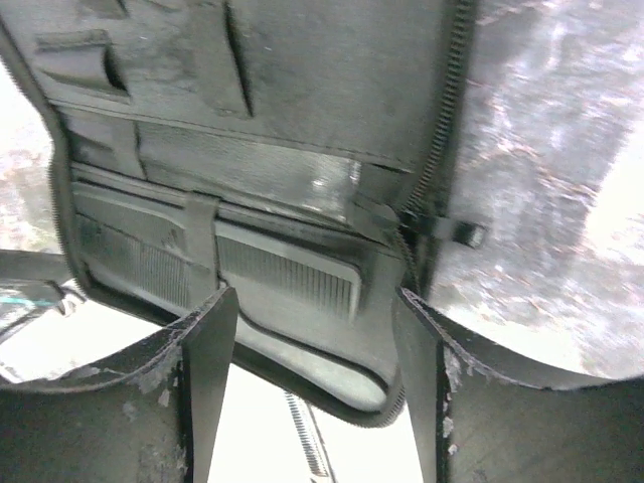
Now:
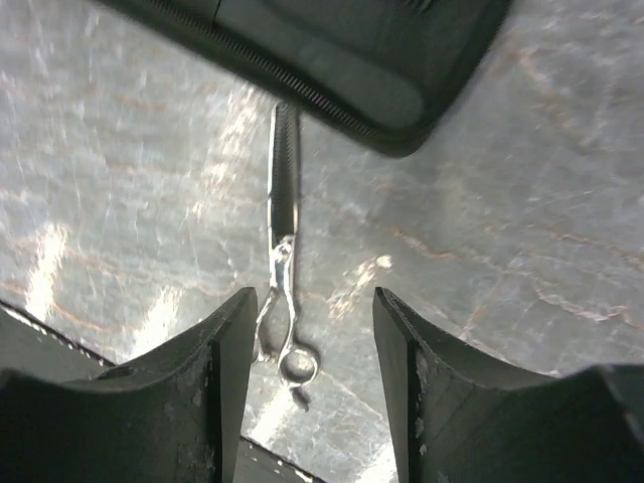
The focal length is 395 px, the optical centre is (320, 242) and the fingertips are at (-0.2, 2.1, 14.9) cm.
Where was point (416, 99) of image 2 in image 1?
[377, 387]
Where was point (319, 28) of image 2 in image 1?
[278, 332]
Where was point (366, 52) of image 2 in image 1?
[325, 352]
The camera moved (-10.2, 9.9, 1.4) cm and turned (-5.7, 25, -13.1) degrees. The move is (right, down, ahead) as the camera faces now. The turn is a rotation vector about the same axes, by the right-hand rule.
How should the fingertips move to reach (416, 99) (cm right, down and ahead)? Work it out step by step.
Match in image 1: (377, 387)
Lens distortion: small
With the camera's turn undone = (377, 387) rotated by (5.7, -25, 13.1) degrees = (172, 339)
Disparity in x = 172 - 416 = -244 px
Pixels from centre = 172 - 320 = -148 px
Depth = (focal length * move right - pixels from centre * move ahead) / disparity = (395 * (-10.2) - (-148) * 1.4) / (-244) = (-4029 - (-207.2)) / (-244) = -3821.8 / (-244) = 15.7 cm
Right of the camera = (x - centre x) * depth / focal length = (416 - 320) * 15.7 / 395 = 3.8 cm
Down from the camera = (y - centre y) * depth / focal length = (99 - 242) * 15.7 / 395 = -5.7 cm
From the fingertips = (right, down, depth) - fingertips = (3.8, -5.7, 15.7) - (-0.2, 2.1, 14.9) = (4.0, -7.8, 0.8) cm
If I closed now, would that point be between the fingertips? no
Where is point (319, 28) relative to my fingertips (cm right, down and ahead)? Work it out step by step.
Match in image 1: (278, 332)
Lens distortion: small
With the camera's turn undone = (278, 332) rotated by (5.7, -25, 13.1) degrees = (67, 267)
Disparity in x = 67 - 319 = -252 px
Pixels from centre = 67 - 320 = -253 px
Depth = (focal length * move right - pixels from centre * move ahead) / disparity = (395 * (-10.2) - (-253) * 1.4) / (-252) = (-4029 - (-354.2)) / (-252) = -3674.8 / (-252) = 14.6 cm
Right of the camera = (x - centre x) * depth / focal length = (319 - 320) * 14.6 / 395 = 0.0 cm
Down from the camera = (y - centre y) * depth / focal length = (28 - 242) * 14.6 / 395 = -7.9 cm
From the fingertips = (right, down, depth) - fingertips = (0.0, -7.9, 14.6) - (-0.2, 2.1, 14.9) = (0.2, -10.0, -0.3) cm
If I closed now, would that point be between the fingertips? no
